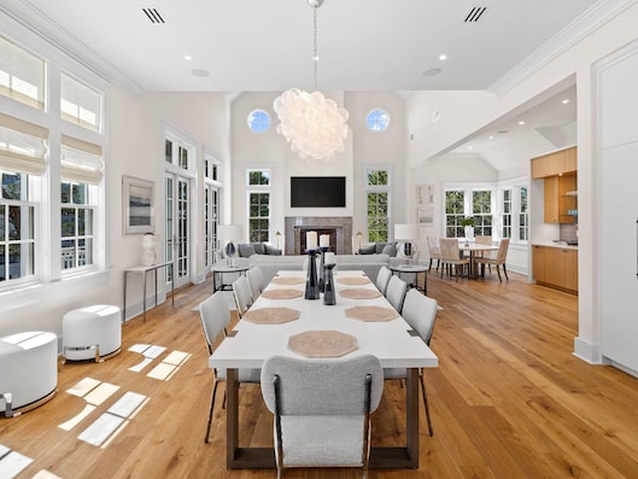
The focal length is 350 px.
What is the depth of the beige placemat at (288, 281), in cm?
324.8
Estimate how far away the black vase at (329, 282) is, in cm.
235.3
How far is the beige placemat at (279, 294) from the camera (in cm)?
266.6
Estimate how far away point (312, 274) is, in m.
2.561
